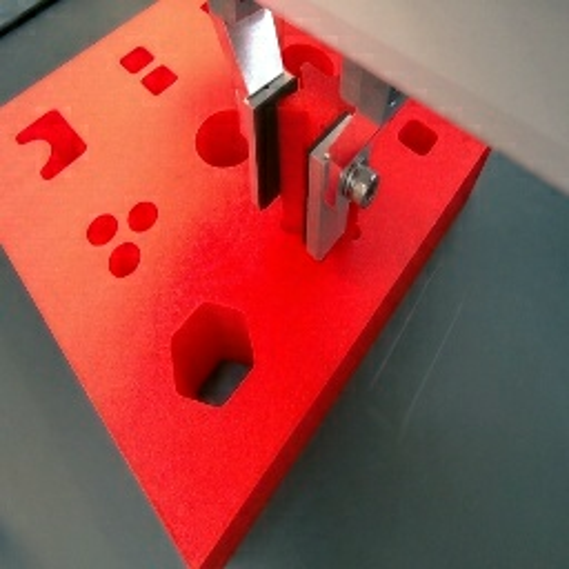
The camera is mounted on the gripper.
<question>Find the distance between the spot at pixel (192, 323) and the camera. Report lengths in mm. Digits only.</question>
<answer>155</answer>
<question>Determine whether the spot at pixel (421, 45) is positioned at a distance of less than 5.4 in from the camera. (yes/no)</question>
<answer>yes</answer>
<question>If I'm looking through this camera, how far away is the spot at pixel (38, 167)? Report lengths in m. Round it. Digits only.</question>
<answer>0.19</answer>
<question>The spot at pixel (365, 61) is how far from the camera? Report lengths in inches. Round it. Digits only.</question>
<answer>3</answer>
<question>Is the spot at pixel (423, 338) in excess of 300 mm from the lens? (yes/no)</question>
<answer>no</answer>
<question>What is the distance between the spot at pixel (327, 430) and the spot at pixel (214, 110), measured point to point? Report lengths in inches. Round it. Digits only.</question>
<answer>6</answer>
